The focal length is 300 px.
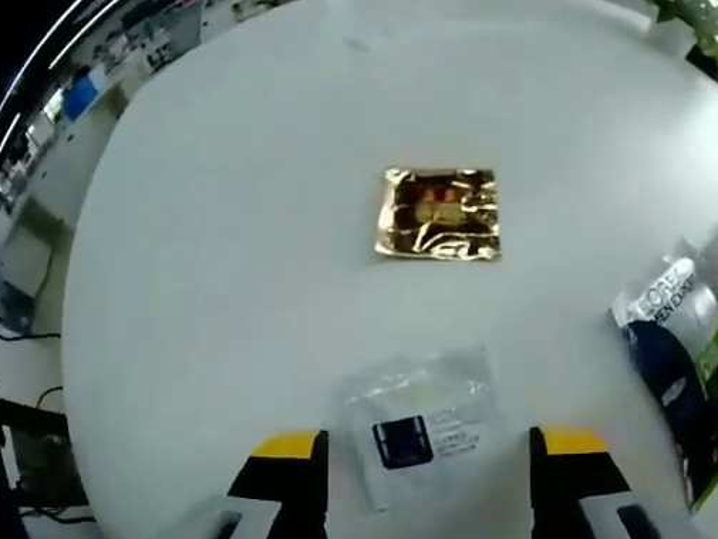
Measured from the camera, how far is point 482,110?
7.56 inches

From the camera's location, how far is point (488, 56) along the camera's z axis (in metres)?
0.236

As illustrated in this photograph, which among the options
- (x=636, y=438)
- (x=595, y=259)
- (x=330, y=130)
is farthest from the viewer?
(x=330, y=130)

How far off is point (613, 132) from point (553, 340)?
0.201m

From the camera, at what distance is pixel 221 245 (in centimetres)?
18.0

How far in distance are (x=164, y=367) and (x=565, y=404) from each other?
0.728 ft

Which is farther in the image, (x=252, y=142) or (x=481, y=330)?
(x=252, y=142)

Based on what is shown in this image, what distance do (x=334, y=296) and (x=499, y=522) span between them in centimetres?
13.3

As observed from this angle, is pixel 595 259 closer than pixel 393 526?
No

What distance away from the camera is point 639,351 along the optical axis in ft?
0.318

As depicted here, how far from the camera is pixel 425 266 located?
14.4 cm

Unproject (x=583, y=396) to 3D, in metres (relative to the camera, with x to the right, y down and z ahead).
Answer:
(0.101, 0.057, 0.100)

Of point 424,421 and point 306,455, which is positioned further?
point 424,421

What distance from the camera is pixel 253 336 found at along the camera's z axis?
5.80 inches

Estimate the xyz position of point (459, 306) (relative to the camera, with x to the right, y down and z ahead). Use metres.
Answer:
(0.046, 0.017, 0.132)

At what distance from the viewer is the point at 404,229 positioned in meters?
0.156

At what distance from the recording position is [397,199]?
0.540ft

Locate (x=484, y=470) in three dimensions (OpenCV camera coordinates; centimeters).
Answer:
(5.0, 8.5, 9.8)

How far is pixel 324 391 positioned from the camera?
0.128m

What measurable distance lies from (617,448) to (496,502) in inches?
2.63

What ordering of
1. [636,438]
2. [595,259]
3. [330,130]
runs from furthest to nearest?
[330,130], [595,259], [636,438]

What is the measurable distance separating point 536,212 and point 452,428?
0.123 metres

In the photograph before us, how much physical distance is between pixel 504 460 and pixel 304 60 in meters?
0.398
